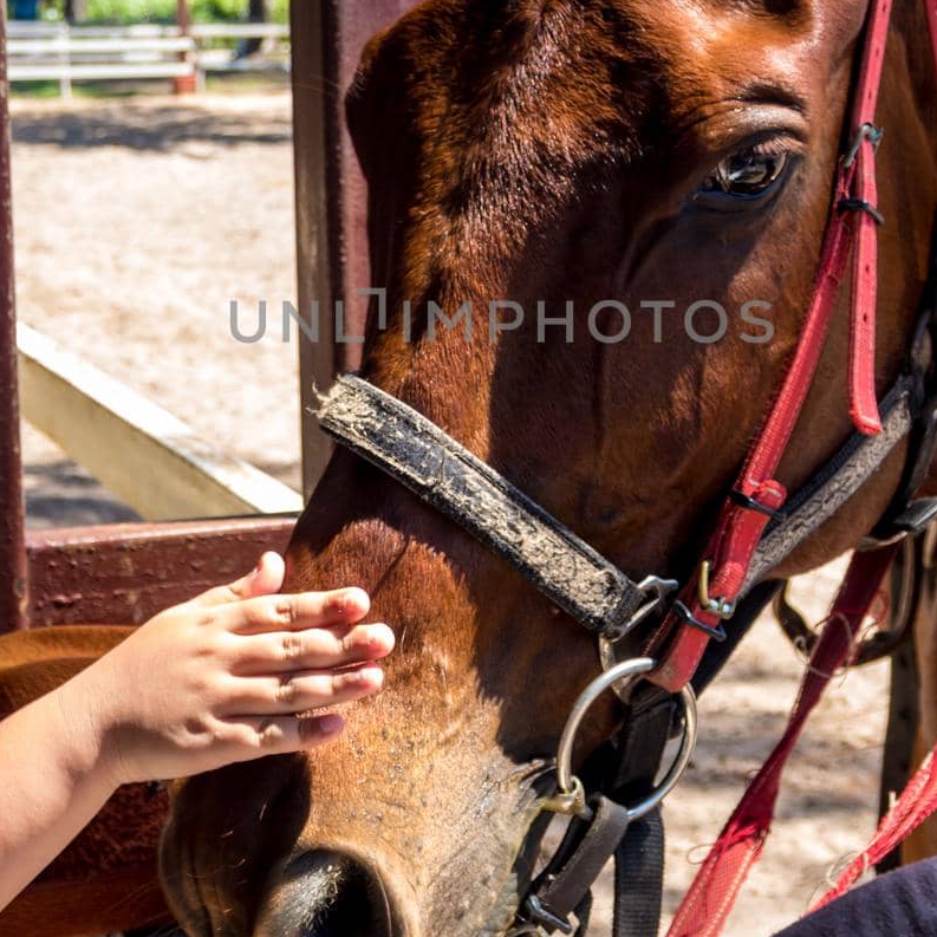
the metal ring on halter at (579, 715) size along longest axis = 0.075 m.
the metal ring on halter at (579, 715) depth (from camera) = 1.099 m.
